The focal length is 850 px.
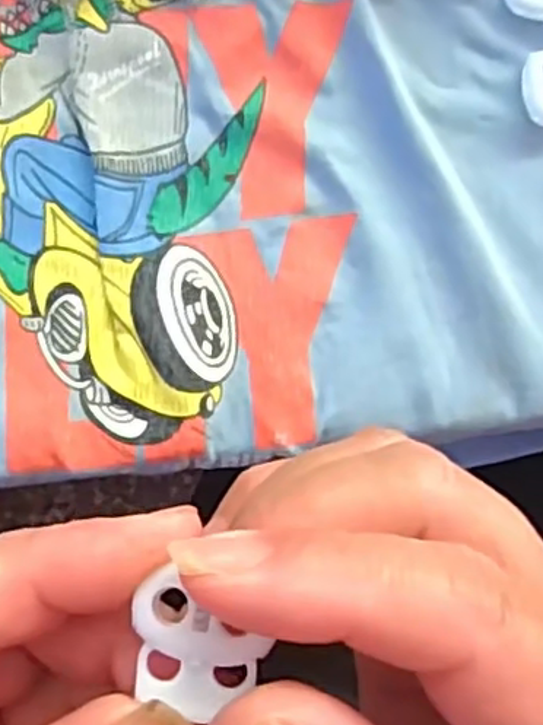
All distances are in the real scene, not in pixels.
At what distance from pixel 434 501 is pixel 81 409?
0.121 meters

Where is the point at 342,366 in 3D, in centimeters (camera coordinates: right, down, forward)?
(2.0, 0.1, 24.3)

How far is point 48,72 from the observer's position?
22.9cm

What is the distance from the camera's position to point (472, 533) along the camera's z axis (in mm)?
139

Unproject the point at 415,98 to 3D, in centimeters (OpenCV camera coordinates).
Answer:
(4.1, -7.6, 24.5)

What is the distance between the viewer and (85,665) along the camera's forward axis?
0.467 feet

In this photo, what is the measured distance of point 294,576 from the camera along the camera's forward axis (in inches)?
4.75

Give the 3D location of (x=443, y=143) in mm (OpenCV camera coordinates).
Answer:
(50, -64, 247)

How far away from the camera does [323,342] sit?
0.796ft

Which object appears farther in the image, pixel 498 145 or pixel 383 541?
pixel 498 145

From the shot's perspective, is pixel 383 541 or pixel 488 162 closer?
pixel 383 541

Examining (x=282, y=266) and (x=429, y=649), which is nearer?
(x=429, y=649)

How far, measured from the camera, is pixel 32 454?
228 millimetres

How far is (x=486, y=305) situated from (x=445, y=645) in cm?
14.3

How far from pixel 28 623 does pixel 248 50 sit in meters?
0.171

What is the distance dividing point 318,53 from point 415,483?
0.150m

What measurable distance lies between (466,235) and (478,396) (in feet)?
0.152

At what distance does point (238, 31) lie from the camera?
23.6 centimetres

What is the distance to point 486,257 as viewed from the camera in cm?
24.7

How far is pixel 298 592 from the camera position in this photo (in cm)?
12.0
